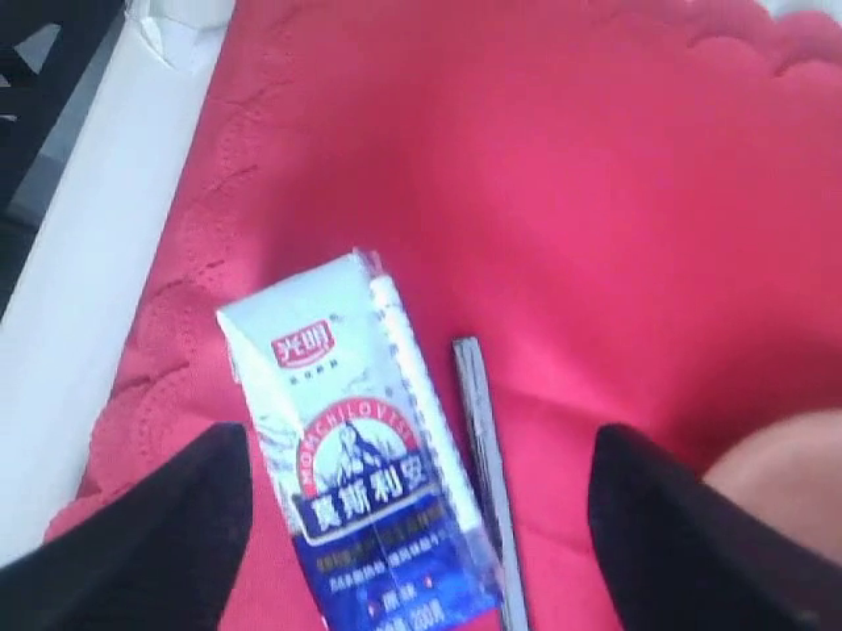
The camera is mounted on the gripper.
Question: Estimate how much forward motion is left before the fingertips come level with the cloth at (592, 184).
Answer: 15.0 cm

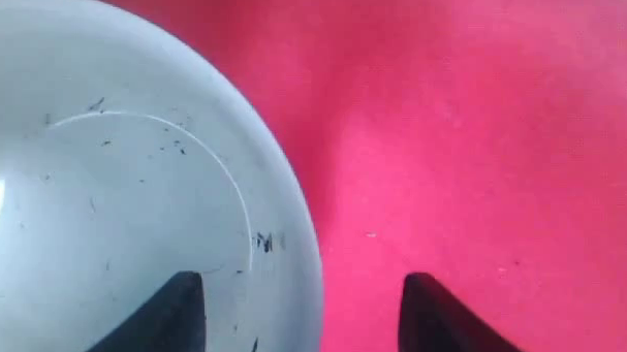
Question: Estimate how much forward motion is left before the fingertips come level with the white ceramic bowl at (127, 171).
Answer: 4.7 cm

